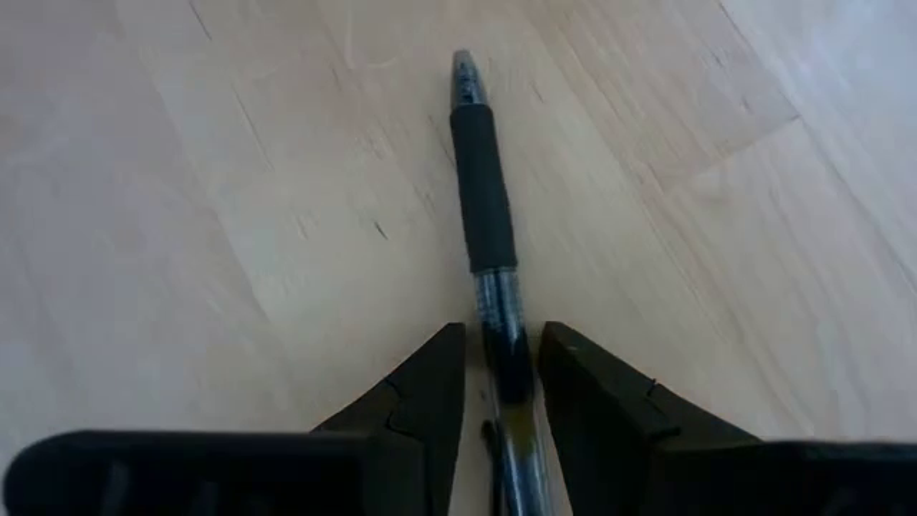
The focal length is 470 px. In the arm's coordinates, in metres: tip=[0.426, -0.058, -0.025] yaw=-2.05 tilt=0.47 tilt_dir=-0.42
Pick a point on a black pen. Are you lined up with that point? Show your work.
Black pen: pixel (485, 201)
Spot straight below the gripper: (505, 343)
Error right in the image ≈ -0.004 m
Error up in the image ≈ 0.028 m
Image right, in the arm's axes = (cos(yaw), sin(yaw)) = (cos(-2.05), sin(-2.05)) = (-0.461, -0.887)
Image up, in the arm's axes = (-sin(yaw), cos(yaw)) = (0.887, -0.461)
Move = error right · image right + error up · image up = -0.004 · (-0.461, -0.887) + 0.028 · (0.887, -0.461) = (0.027, -0.009) m
New position = tip + move = (0.426, -0.058) + (0.027, -0.009) = (0.453, -0.067) m
Length of the move = √(0.027² + (-0.009)²) = 0.028 m
Lined up (within 0.02 m)? 0.028 ≥ 0.02, so no
